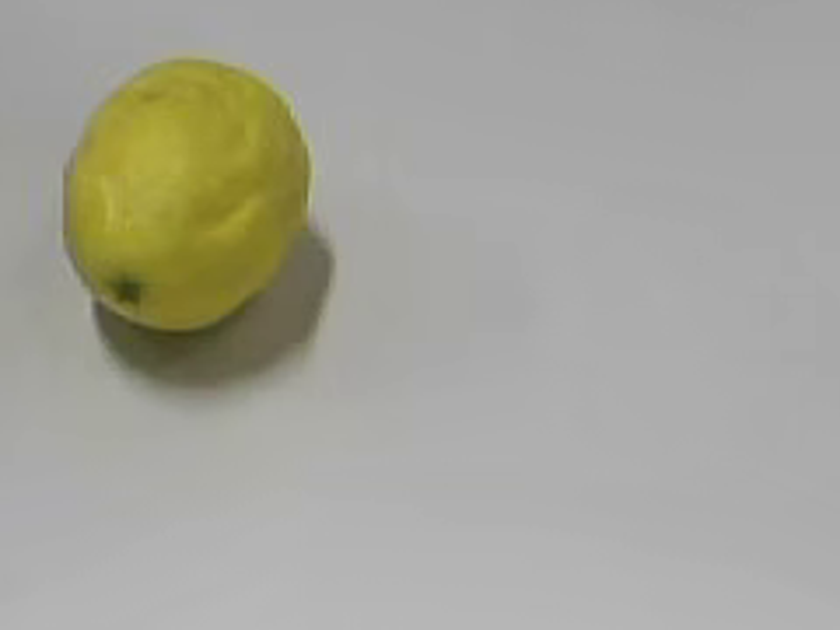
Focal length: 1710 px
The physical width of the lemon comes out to 0.058 meters.
